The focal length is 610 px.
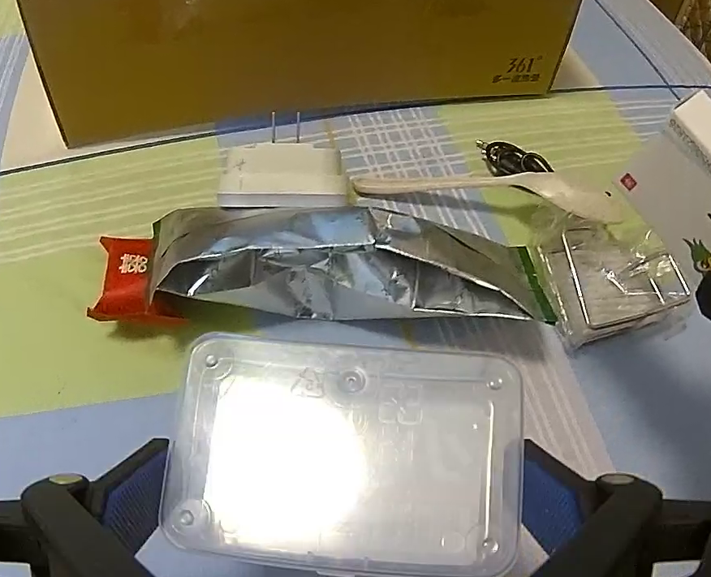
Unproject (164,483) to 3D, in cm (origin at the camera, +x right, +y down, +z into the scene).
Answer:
(-4.1, 4.1, 12.0)

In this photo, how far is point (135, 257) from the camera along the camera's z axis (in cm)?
27.5

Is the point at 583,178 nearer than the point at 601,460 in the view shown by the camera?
No

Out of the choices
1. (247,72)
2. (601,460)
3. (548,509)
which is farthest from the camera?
(247,72)

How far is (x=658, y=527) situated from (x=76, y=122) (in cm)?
35.3

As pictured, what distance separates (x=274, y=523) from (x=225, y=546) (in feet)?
0.038

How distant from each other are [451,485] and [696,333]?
0.822 feet

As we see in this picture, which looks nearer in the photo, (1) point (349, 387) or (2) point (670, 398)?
(1) point (349, 387)

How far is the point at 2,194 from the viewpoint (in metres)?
0.321

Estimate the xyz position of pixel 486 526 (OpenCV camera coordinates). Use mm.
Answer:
(27, 48, 115)

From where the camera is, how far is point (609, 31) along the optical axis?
1.531 feet

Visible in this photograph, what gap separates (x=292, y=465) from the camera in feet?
0.402

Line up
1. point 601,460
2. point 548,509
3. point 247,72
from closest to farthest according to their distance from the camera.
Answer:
point 548,509, point 601,460, point 247,72

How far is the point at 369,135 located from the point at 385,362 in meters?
0.260

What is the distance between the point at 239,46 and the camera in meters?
0.314

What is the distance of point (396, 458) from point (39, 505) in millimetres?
71

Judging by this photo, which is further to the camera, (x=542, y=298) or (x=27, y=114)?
(x=27, y=114)

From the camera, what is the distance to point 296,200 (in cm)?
27.2

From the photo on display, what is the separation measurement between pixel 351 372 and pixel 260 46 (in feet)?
0.810

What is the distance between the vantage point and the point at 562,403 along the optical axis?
0.273 m

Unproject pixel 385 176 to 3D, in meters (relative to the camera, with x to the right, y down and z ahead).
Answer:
(0.018, -0.065, 0.349)

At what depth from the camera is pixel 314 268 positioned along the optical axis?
0.256m

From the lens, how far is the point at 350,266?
25.7cm
